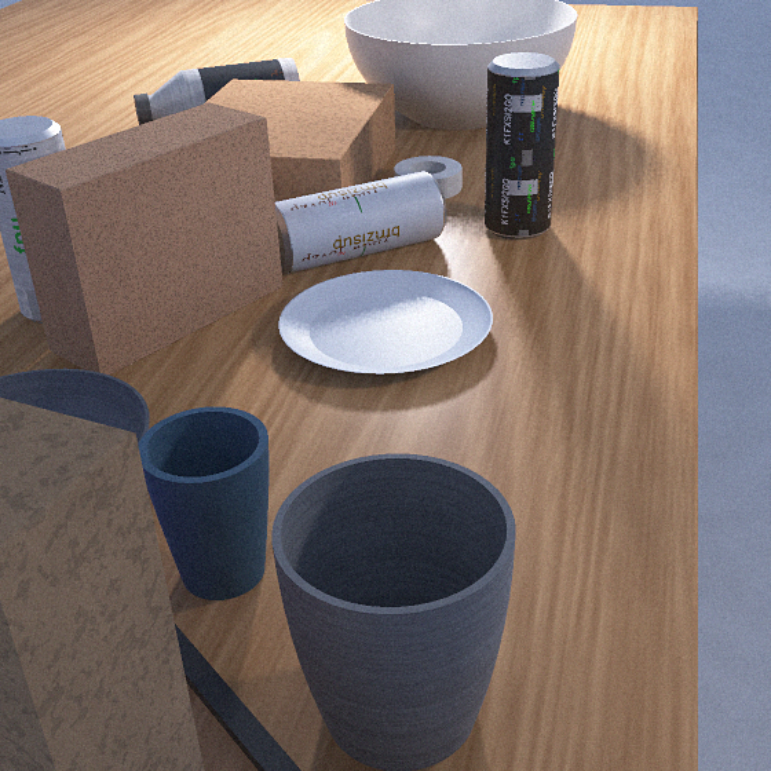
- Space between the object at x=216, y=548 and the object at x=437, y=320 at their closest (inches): 5.9 inches
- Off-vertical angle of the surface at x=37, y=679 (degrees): 0 deg
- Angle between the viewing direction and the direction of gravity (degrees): 58 deg
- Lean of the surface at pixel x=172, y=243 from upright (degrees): 0 deg
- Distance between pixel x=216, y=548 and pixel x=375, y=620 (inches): 5.5 inches
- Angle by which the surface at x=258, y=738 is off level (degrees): 0 deg
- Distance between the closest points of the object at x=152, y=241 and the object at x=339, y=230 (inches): 0.3 inches
